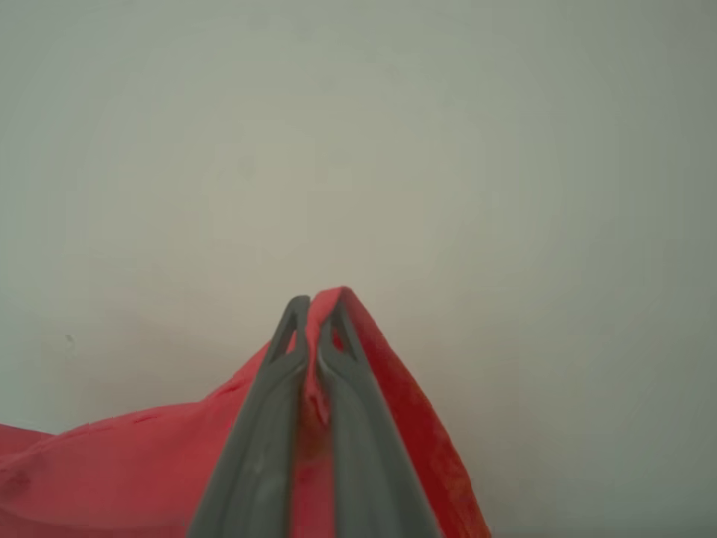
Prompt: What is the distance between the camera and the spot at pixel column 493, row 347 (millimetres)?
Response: 274 millimetres.

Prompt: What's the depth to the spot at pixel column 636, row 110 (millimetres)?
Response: 212 millimetres.

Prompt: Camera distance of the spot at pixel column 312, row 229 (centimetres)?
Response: 27.3 centimetres.

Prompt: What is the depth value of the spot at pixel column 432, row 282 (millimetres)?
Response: 267 millimetres.

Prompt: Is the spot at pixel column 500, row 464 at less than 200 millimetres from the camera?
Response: Nope.

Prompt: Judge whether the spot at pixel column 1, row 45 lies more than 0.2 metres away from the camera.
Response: Yep.

